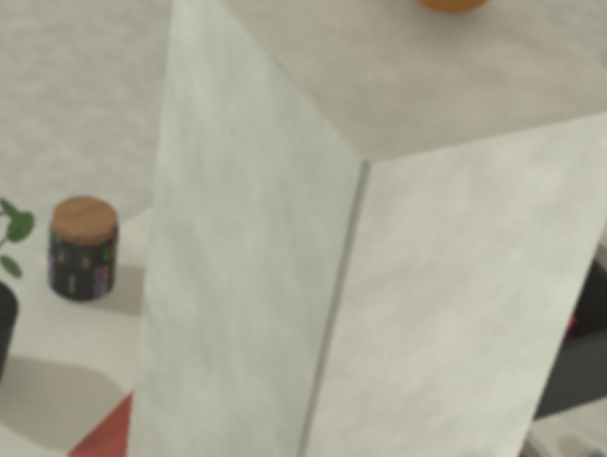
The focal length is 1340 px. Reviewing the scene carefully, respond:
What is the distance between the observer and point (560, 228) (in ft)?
3.222

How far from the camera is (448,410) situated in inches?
41.90

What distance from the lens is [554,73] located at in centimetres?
95.3

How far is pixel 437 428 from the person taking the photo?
1.073 meters

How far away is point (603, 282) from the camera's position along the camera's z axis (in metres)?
1.217

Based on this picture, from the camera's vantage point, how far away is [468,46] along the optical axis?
966 mm

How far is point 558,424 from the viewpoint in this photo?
1530 mm

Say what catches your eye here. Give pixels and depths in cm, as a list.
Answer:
- jar [82,248]: 150.4 cm
